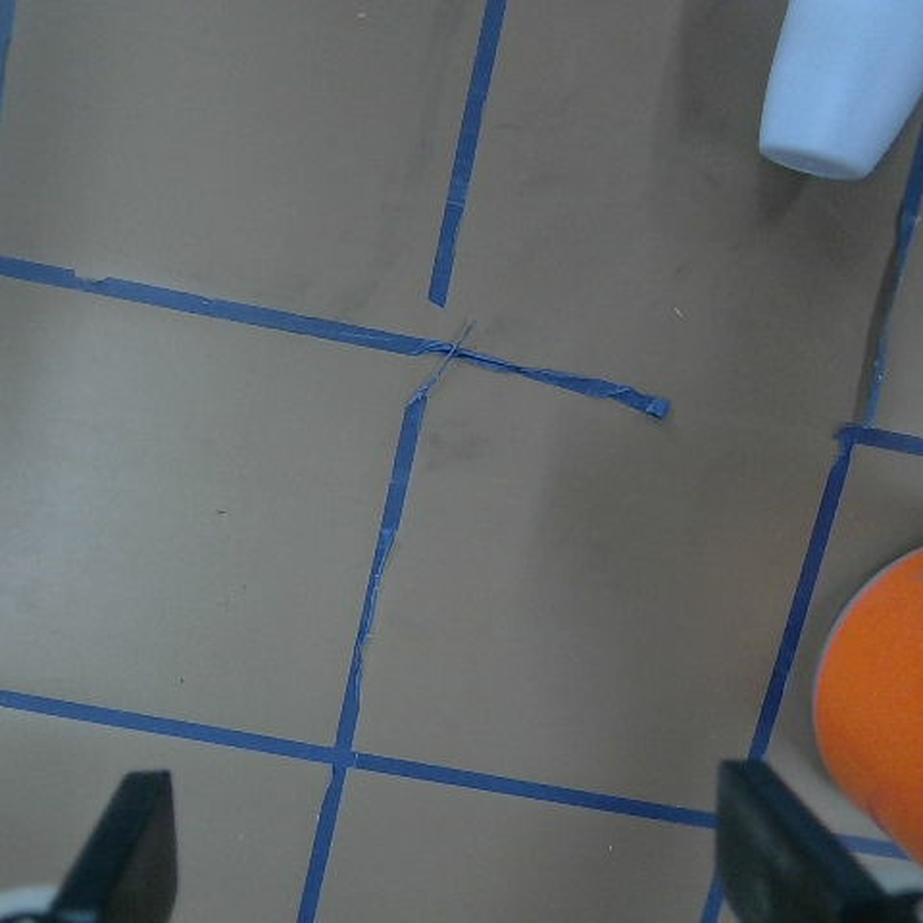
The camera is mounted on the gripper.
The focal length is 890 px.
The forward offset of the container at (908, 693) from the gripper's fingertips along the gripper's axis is 25.9 cm.
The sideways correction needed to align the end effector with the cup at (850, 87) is 20.6 cm right.
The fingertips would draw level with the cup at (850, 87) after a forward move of 27.6 cm.
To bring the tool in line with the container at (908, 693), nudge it right.
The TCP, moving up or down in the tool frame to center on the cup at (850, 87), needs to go 20.5 cm up.
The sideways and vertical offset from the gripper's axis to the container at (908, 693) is 24.1 cm right and 7.8 cm down.
